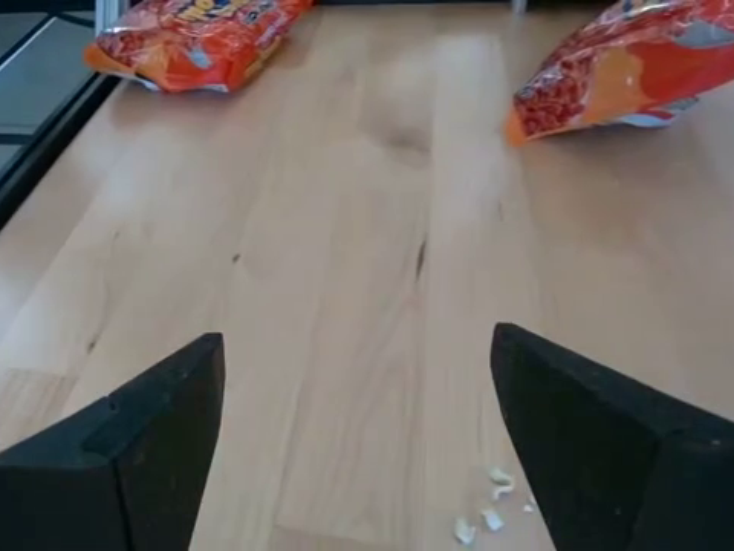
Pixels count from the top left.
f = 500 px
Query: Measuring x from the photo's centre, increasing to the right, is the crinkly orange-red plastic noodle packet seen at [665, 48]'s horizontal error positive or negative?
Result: positive
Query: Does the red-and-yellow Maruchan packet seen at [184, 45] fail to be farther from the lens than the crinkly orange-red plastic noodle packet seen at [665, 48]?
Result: no
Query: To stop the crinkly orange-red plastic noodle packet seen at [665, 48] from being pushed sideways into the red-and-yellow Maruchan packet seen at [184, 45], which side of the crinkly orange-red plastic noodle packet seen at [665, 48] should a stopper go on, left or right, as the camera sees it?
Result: left
